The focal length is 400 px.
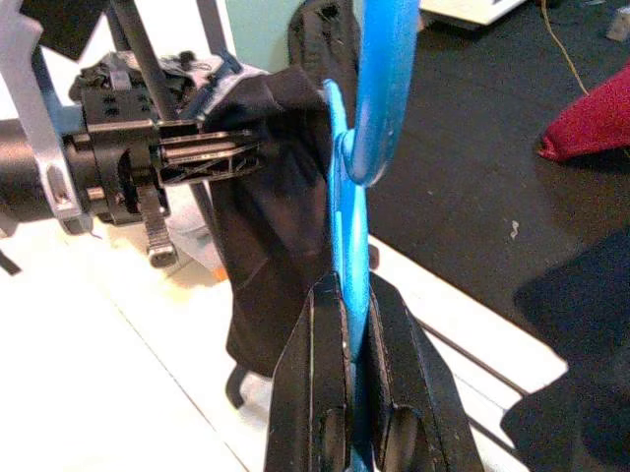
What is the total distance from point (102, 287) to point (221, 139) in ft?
3.56

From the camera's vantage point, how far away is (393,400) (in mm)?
66

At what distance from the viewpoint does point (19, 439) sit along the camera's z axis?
0.88m

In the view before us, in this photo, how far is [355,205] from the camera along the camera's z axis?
86 millimetres

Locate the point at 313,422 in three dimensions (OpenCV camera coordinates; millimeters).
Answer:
(0, 30, 62)

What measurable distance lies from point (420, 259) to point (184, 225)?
24.31 inches

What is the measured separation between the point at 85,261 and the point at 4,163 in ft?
3.79

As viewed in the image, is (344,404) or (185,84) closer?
(344,404)

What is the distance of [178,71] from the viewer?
3.259 feet

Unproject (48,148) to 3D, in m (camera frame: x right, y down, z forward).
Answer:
(-0.103, -0.031, 0.152)

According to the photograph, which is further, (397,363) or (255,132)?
(255,132)

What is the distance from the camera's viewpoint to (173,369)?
3.124ft

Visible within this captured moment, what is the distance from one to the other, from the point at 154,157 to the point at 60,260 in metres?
1.21

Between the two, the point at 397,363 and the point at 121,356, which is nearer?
the point at 397,363

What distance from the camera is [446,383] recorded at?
7.1cm

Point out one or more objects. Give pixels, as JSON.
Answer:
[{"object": "blue hanger", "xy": [379, 88]}]

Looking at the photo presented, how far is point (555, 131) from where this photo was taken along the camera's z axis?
121.2 cm

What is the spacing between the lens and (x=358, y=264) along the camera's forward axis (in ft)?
0.28
